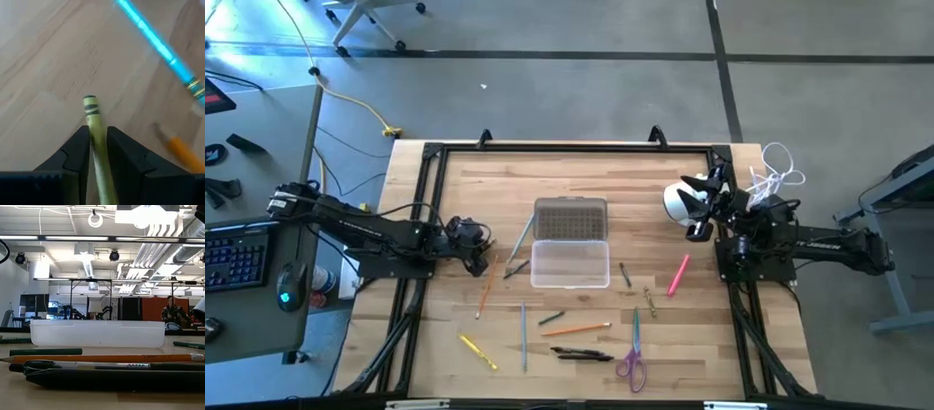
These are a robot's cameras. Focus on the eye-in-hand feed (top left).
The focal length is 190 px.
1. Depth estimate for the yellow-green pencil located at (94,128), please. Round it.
The depth is 11 centimeters.
